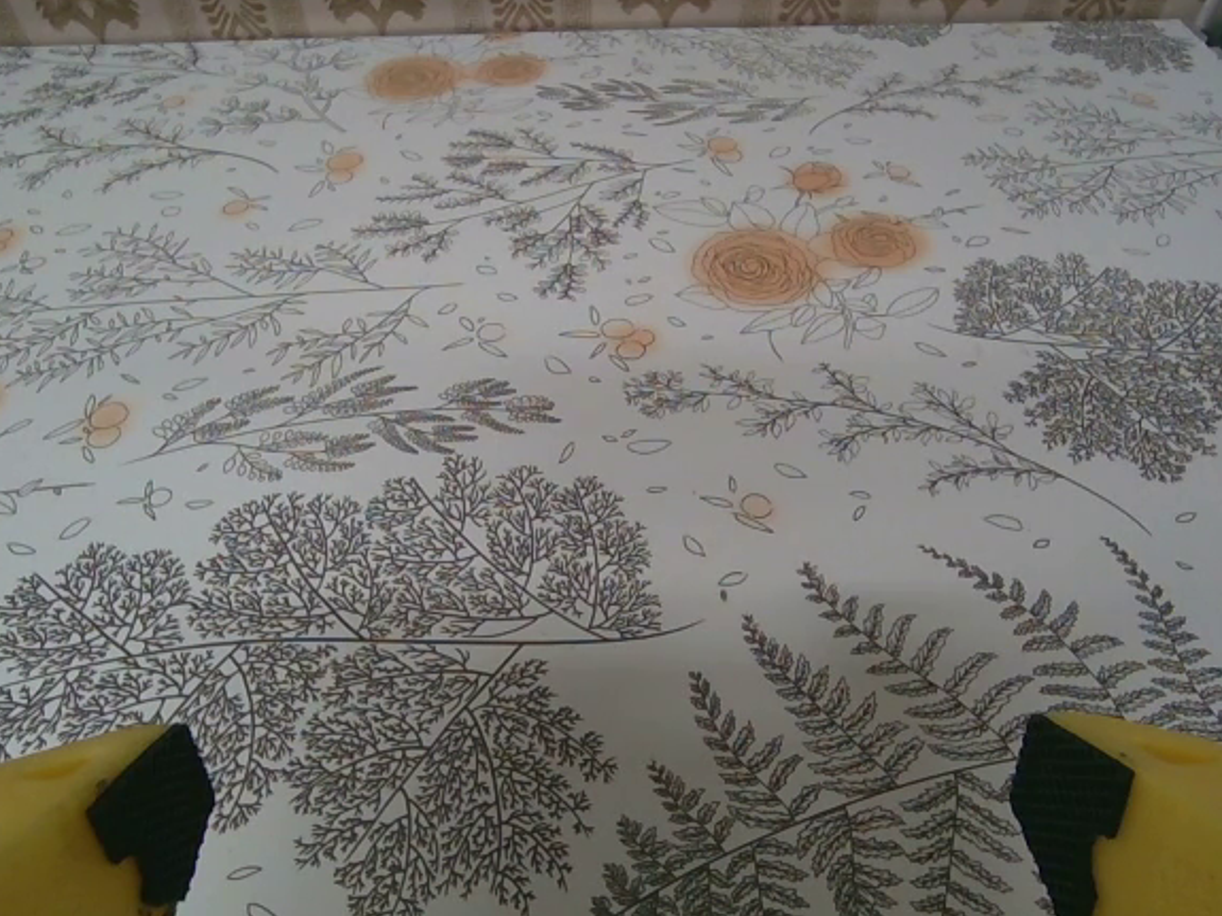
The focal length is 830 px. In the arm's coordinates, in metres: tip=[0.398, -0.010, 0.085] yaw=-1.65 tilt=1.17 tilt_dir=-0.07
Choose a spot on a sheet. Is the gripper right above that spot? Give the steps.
Sheet: at (608, 460)
Spot straight below the gripper: (621, 914)
Gap right in the picture ≈ -0.001 m
Gap up in the picture ≈ 0.104 m
Picture right, in the arm's axes = (cos(yaw), sin(yaw)) = (cos(-1.65), sin(-1.65)) = (-0.079, -0.997)
Picture up, in the arm's axes = (-sin(yaw), cos(yaw)) = (0.997, -0.079)
Move = gap right × picture right + gap up × picture up = -0.001 × (-0.079, -0.997) + 0.104 × (0.997, -0.079) = (0.104, -0.007) m
New position = tip + move = (0.398, -0.010) + (0.104, -0.007) = (0.502, -0.017) m
Length of the move = √(0.104² + (-0.007)²) = 0.104 m
Lined up (within 0.02 m)? 0.104 ≥ 0.02, so no
